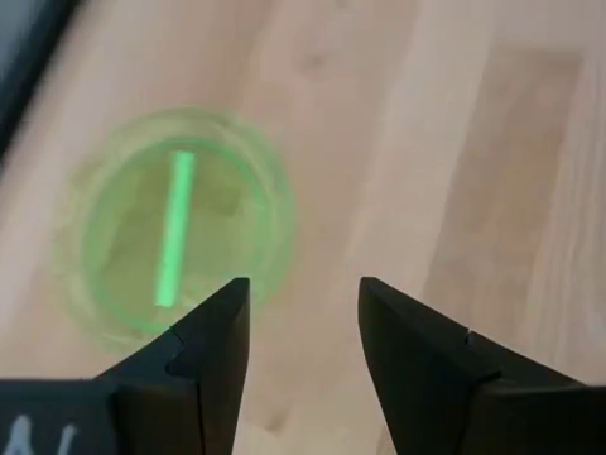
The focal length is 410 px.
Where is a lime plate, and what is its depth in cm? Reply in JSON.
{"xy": [222, 228], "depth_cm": 25.0}
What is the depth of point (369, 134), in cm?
24.5
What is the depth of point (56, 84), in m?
0.31
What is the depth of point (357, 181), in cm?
23.9
